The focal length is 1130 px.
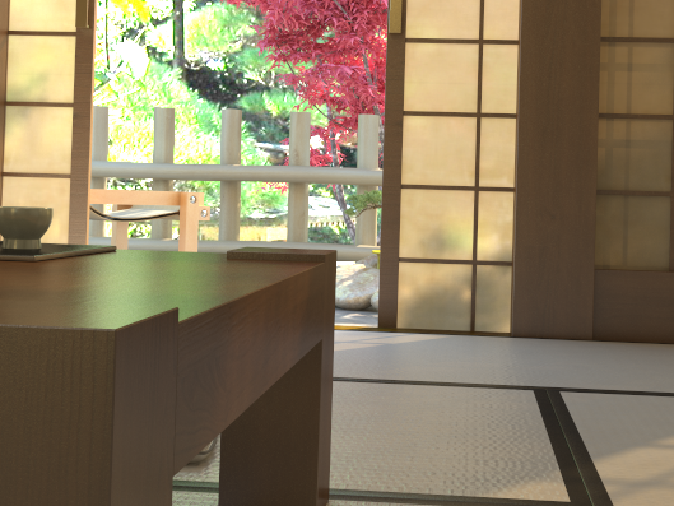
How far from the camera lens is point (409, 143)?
383 cm

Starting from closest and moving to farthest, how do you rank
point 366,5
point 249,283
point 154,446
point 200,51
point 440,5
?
point 154,446 → point 249,283 → point 440,5 → point 366,5 → point 200,51

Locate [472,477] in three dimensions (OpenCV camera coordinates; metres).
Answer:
(0.21, 0.34, 1.76)

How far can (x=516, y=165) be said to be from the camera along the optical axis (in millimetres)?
3615

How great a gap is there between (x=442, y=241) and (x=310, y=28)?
3389 mm

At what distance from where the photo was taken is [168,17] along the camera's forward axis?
32.3ft

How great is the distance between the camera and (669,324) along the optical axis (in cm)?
361

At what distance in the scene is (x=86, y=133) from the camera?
3.95 metres

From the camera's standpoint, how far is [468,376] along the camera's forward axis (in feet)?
9.07

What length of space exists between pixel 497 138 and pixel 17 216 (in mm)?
2587

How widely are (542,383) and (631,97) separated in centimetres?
133

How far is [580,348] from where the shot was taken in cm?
336

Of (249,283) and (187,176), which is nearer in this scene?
(249,283)

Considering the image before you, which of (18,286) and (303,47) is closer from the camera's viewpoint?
(18,286)

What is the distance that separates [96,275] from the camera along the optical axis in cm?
111

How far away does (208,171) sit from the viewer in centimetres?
643

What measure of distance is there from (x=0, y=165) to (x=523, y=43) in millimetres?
1855

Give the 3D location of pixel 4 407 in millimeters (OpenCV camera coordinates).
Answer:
(-177, 82, 616)

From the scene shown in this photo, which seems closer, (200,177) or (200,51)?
(200,177)

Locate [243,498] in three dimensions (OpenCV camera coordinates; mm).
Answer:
(-120, 317, 1496)

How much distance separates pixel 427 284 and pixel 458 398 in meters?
1.41

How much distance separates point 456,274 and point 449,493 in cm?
220

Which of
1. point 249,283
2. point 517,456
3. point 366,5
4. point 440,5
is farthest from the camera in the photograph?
point 366,5
